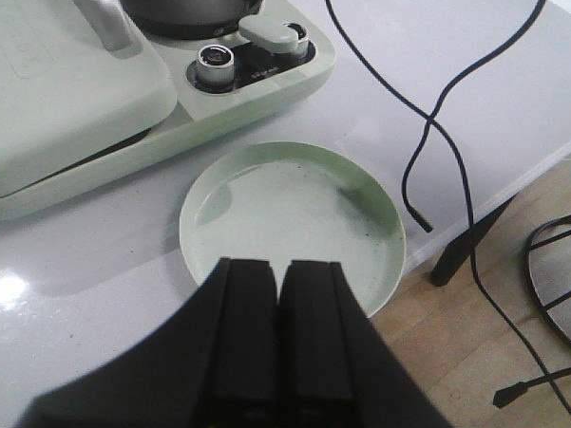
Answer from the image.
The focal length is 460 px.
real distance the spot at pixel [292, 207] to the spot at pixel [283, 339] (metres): 0.323
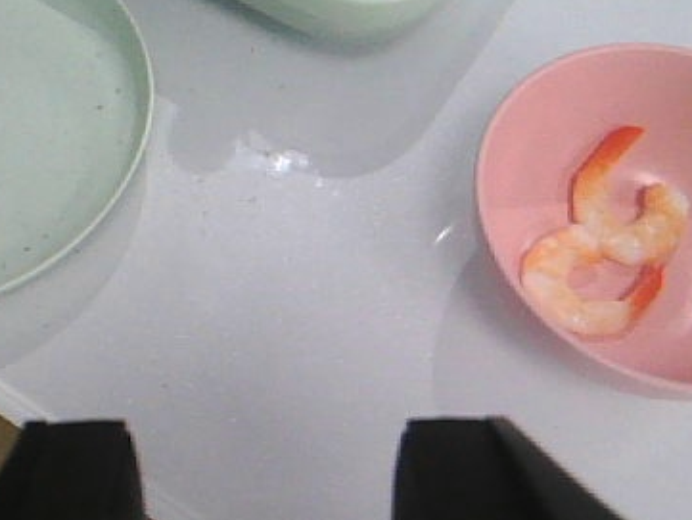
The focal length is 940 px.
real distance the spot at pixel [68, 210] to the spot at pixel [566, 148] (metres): 0.200
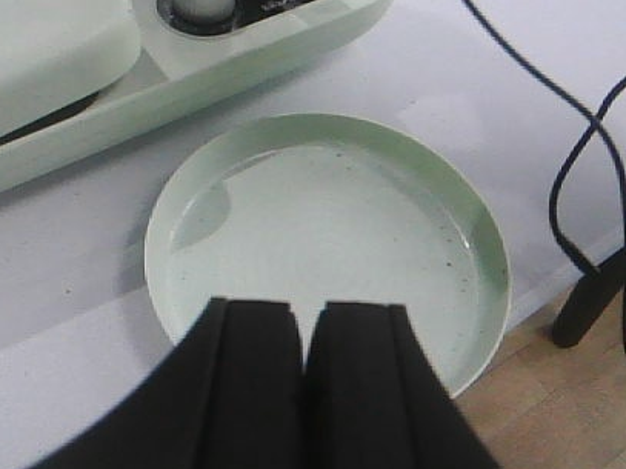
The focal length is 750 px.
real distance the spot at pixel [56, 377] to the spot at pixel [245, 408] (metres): 0.289
